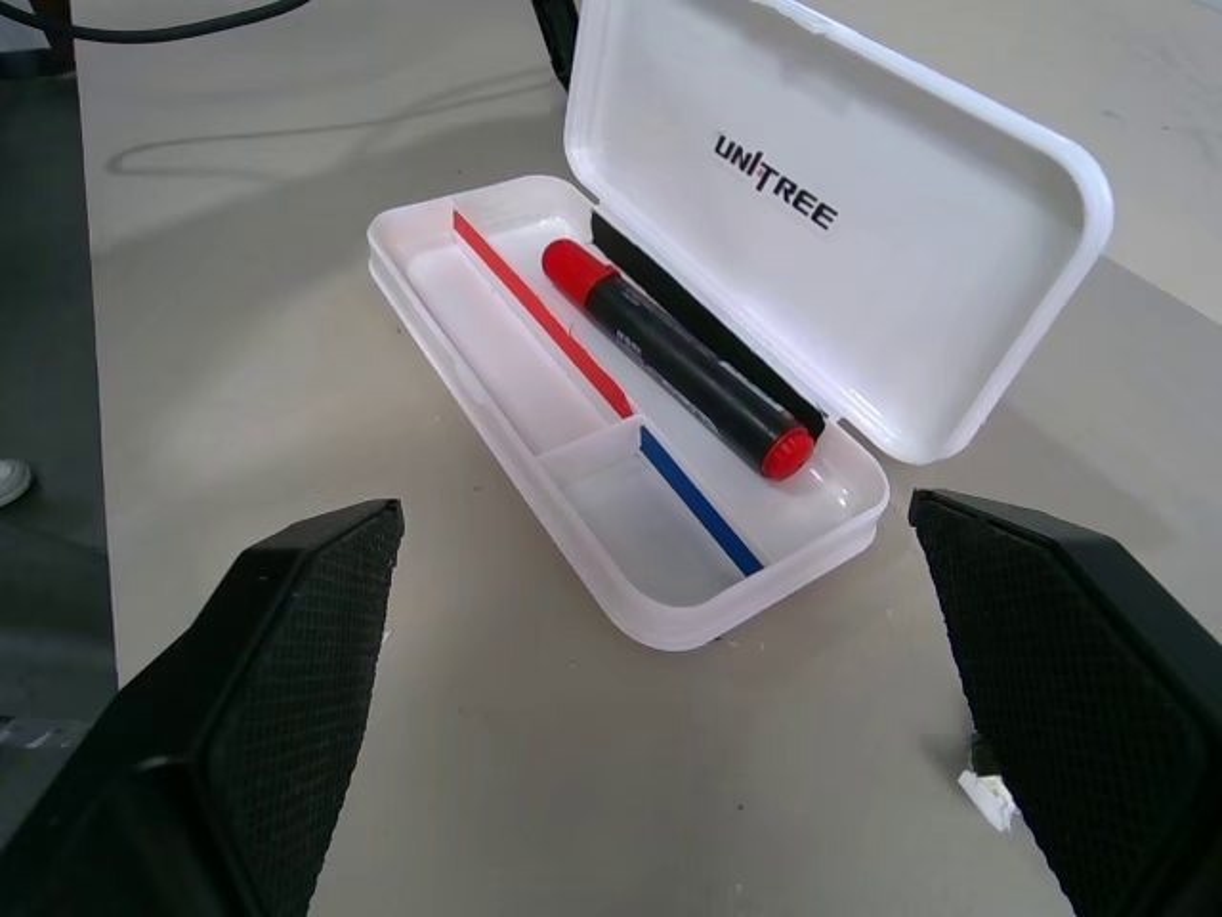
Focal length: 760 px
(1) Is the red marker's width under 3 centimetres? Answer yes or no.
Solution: Yes.
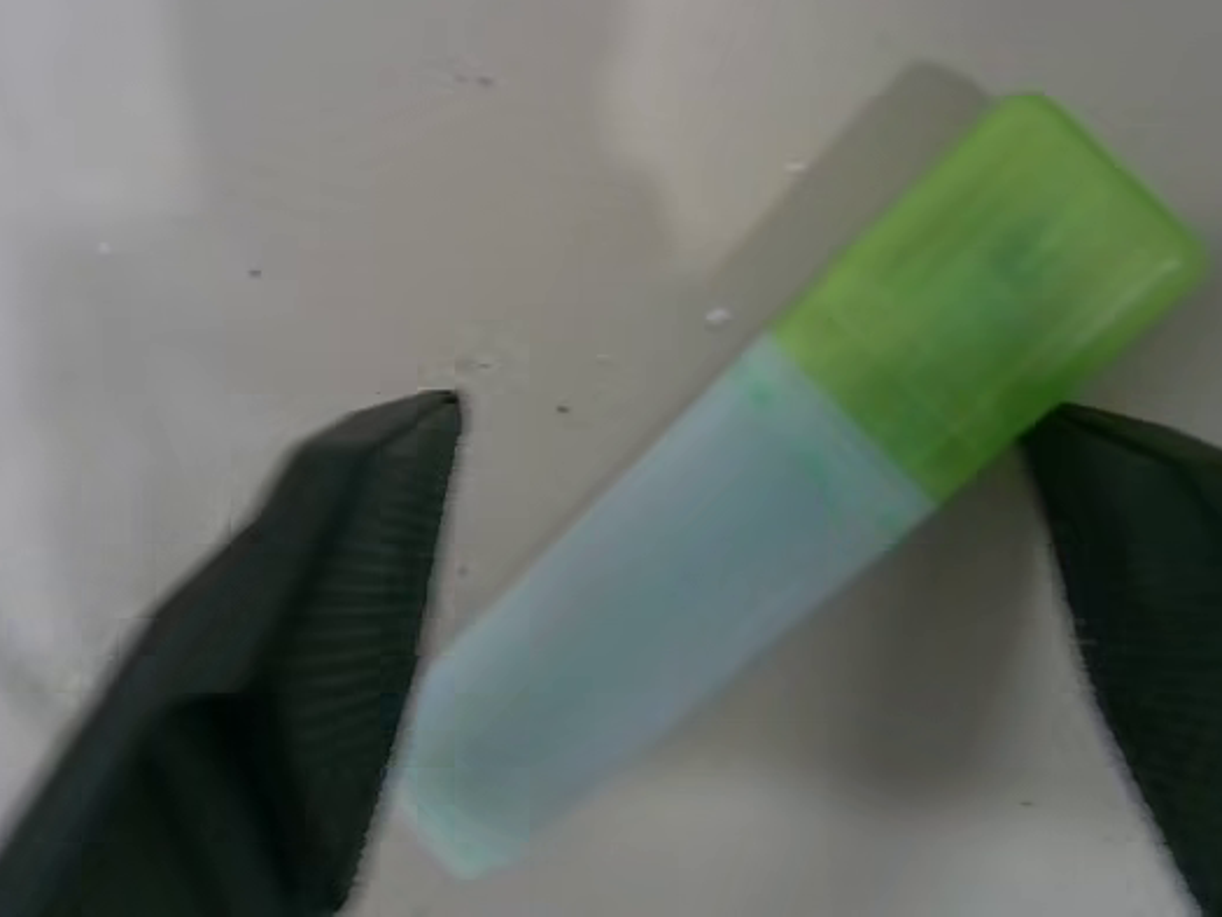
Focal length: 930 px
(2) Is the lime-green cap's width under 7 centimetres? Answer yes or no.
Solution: Yes.
